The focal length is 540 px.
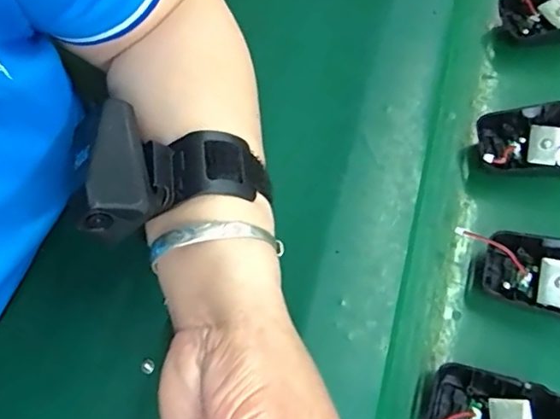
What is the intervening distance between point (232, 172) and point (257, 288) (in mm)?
56

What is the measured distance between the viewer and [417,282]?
32.9 cm

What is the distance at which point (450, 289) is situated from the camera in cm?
33.0

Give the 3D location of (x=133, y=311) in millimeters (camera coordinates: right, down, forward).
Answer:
(-84, 58, 313)

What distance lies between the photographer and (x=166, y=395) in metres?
0.23

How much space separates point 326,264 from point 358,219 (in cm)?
3.5

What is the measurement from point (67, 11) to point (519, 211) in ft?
0.98

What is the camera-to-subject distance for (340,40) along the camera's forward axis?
1.304 ft

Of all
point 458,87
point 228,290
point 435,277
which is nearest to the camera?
point 228,290

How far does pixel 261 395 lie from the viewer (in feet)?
0.67

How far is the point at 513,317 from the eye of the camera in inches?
12.70

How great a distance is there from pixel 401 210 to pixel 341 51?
133 mm

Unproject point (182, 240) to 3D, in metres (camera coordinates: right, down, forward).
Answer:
(-0.044, 0.014, 0.243)

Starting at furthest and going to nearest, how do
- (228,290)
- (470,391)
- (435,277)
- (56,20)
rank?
(435,277), (470,391), (56,20), (228,290)

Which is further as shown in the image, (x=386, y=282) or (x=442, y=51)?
(x=442, y=51)

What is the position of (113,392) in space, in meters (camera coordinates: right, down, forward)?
(-0.093, 0.103, 0.308)

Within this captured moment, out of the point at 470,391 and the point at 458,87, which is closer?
the point at 470,391

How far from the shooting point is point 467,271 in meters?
0.34

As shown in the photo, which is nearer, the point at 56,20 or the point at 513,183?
the point at 56,20

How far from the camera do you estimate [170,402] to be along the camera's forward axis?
0.758ft

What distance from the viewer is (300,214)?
1.112 ft

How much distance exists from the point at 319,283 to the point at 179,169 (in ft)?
0.38

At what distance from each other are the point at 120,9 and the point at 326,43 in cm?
17.4
